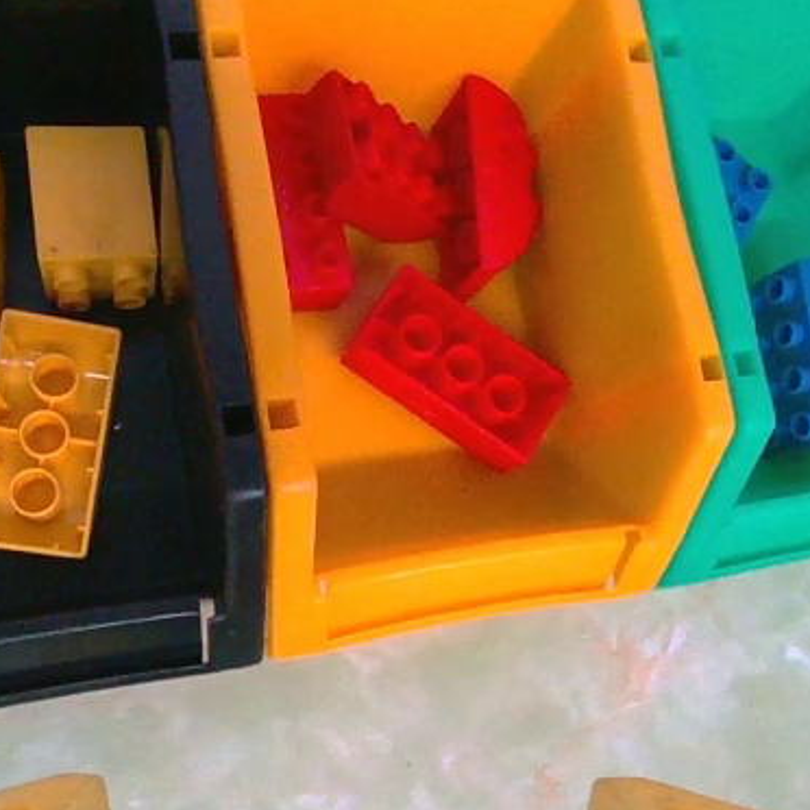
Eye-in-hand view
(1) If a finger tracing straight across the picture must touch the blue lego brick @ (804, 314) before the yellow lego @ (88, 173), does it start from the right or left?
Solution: right
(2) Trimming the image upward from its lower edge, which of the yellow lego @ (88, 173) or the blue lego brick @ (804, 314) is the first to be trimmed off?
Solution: the blue lego brick
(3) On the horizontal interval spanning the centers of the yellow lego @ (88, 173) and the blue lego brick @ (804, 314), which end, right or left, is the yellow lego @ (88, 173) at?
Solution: left
